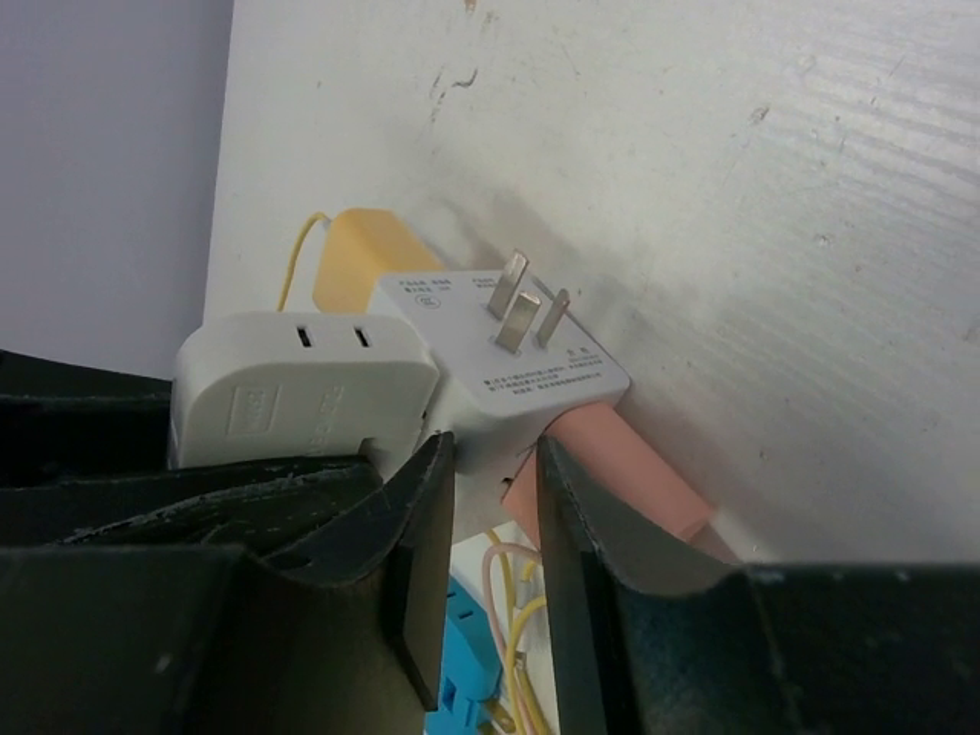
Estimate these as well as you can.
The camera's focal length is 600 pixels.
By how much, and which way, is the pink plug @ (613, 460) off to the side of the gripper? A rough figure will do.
Right 30 millimeters
